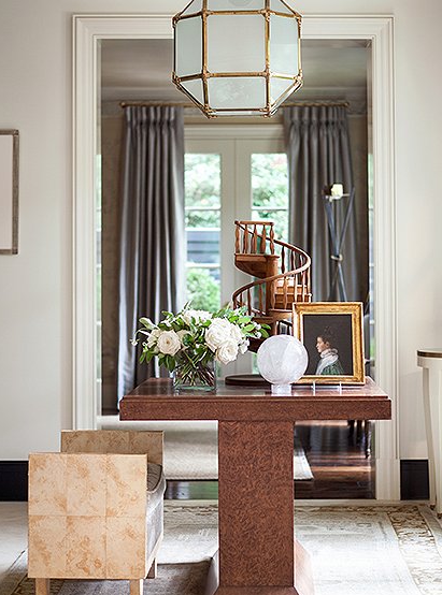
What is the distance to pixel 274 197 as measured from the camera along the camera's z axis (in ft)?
30.1

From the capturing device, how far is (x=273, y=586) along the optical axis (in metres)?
3.38

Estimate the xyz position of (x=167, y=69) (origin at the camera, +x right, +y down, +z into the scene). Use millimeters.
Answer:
(-471, -1998, 8109)

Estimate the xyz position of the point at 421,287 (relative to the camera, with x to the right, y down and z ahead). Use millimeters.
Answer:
(1135, -58, 5264)

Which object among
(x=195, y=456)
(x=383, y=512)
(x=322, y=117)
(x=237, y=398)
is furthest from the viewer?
(x=322, y=117)

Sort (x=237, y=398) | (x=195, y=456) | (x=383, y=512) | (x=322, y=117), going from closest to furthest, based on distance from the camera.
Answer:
1. (x=237, y=398)
2. (x=383, y=512)
3. (x=195, y=456)
4. (x=322, y=117)

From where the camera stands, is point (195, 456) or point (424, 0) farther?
point (195, 456)

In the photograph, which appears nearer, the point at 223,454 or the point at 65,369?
the point at 223,454

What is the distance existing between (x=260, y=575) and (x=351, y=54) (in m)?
5.32

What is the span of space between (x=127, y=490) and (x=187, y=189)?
619 cm

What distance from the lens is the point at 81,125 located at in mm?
5282

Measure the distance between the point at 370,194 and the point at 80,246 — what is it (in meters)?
1.69

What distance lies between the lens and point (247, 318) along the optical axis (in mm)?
3629

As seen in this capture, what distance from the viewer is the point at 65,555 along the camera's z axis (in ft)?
10.9

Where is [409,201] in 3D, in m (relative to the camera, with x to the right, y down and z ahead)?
(1.07, -0.55, 5.26)

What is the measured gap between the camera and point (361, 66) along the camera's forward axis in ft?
26.4

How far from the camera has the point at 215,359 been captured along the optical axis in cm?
347

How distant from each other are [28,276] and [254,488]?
2431 mm

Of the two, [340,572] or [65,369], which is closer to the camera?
[340,572]

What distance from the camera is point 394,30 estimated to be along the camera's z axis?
526 cm

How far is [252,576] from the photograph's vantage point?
3368 mm

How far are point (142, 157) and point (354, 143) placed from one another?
6.82 ft

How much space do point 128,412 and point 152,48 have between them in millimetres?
4815
